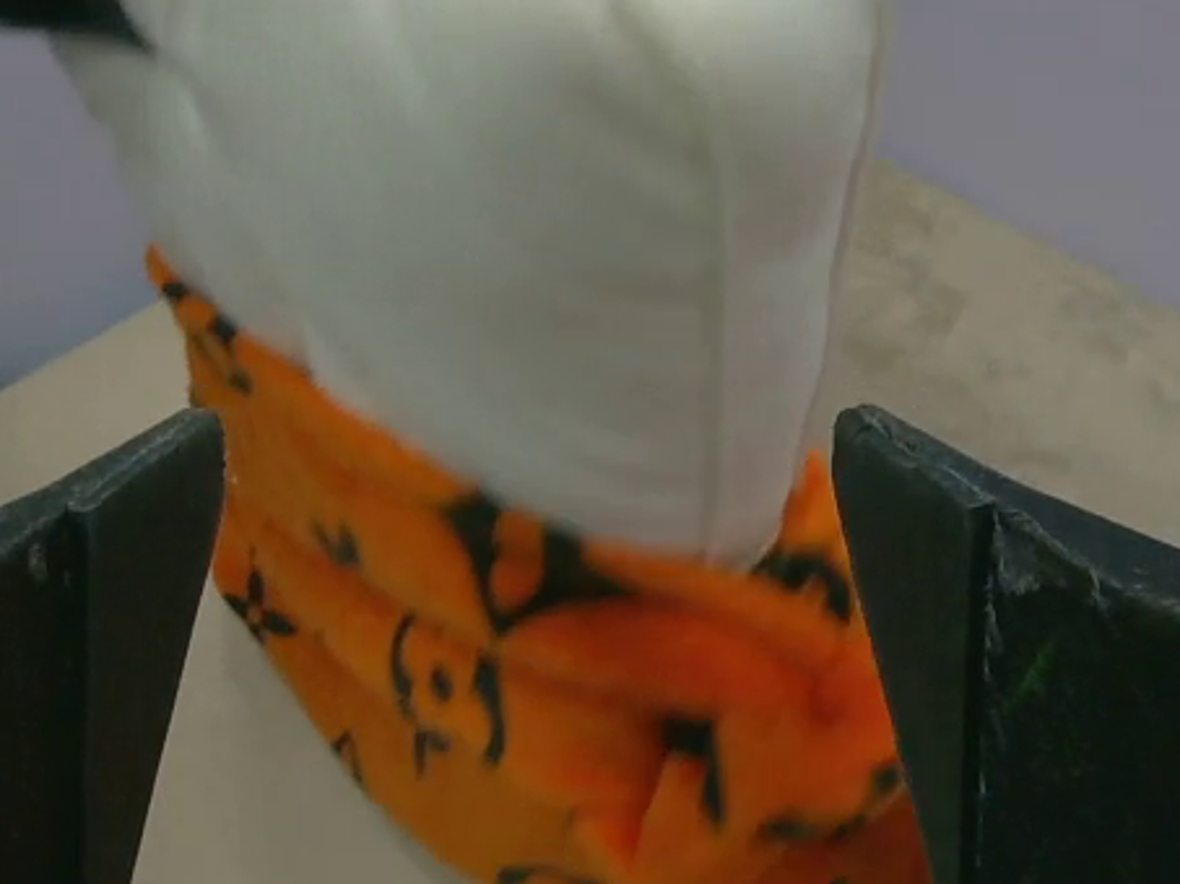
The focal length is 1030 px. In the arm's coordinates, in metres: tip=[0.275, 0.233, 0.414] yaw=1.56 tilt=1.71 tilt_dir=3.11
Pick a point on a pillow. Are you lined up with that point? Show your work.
Pillow: at (466, 123)
Spot straight below the gripper: (638, 831)
Gap right in the image ≈ -0.005 m
Gap up in the image ≈ 0.042 m
Image right, in the arm's axes = (cos(yaw), sin(yaw)) = (cos(1.56), sin(1.56)) = (0.011, 1.000)
Image up, in the arm's axes = (-sin(yaw), cos(yaw)) = (-1.000, 0.011)
Move = gap right * image right + gap up * image up = -0.005 * (0.011, 1.000) + 0.042 * (-1.000, 0.011) = (-0.042, -0.005) m
Target = tip + move = (0.275, 0.233) + (-0.042, -0.005) = (0.233, 0.228) m
Length of the move = sqrt((-0.042)^2 + (-0.005)^2) = 0.042 m
Lined up (within 0.02 m)? 0.042 >= 0.02, so no
